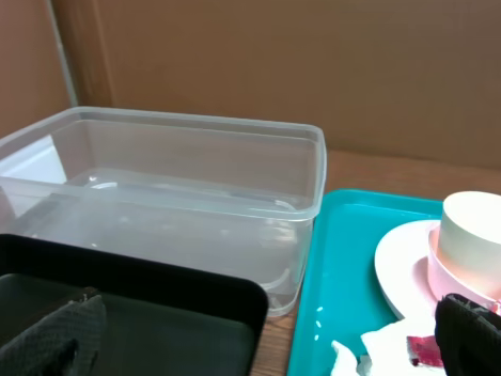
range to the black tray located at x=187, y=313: 11.7 in
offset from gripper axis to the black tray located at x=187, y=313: left by 2.8 in and down by 6.2 in
